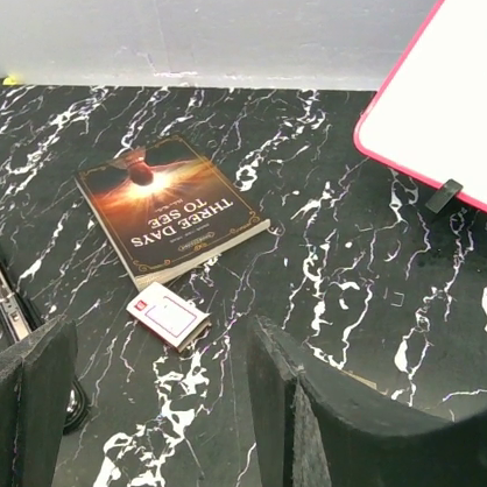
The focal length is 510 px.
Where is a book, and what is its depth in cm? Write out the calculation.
Location: (175, 216)
Edge pixels: (107, 235), (222, 173)
Apparent size = √((222 - 107)² + (235 - 173)²) = 131 px
Actual size ≈ 14.5 cm
Distance = focal length · actual size / apparent size = 510 · 14.5 / 131 = 56.5 cm
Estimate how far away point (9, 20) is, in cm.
79.6
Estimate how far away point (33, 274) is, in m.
0.536
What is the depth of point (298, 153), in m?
0.565
